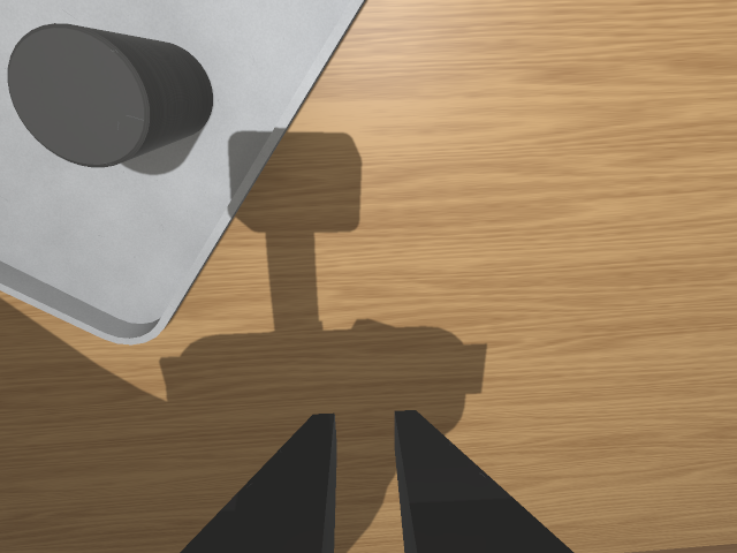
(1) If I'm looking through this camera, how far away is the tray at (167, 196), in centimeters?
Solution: 17.8
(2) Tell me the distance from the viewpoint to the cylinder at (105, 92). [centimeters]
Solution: 10.6
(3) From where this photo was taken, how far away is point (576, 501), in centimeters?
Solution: 28.4
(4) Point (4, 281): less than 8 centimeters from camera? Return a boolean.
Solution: false
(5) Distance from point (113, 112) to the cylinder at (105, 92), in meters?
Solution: 0.005
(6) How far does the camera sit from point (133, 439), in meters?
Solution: 0.240
